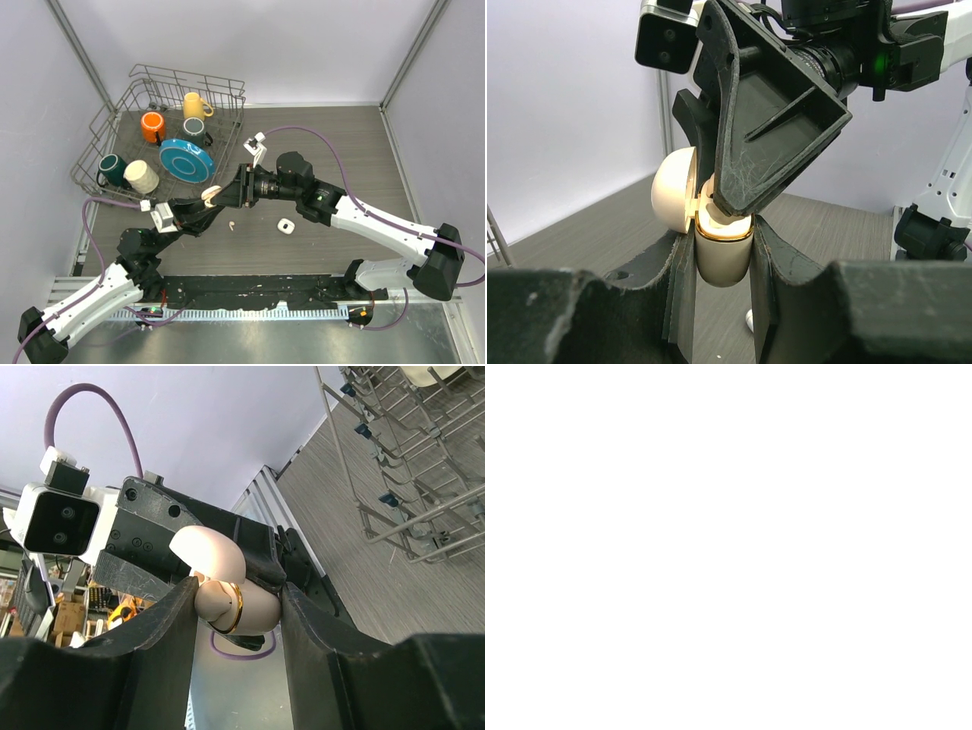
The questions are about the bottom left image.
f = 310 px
I'd like the distance from the camera to point column 205, row 708. Round it. Don't use digits. sixty-six centimetres
What's the length of the vector from point column 44, row 522 to the seated earbud located at column 218, row 596? Round it. Don't use digits. fourteen centimetres
Which is the more faraway one, point column 95, row 600 or the seated earbud located at column 218, row 596? point column 95, row 600
Say whether point column 309, row 514 sits closer to the lens than point column 458, row 483 does. True or false? false
Which one is more in the foreground, point column 83, row 432 or point column 318, row 685? point column 318, row 685
How far is point column 318, row 685 from point column 309, row 514? Round it. Don't use digits. fifty centimetres
Tell me how far into the scene point column 44, row 522 sits, measured from the camera. Round it. Don't use digits. nineteen centimetres
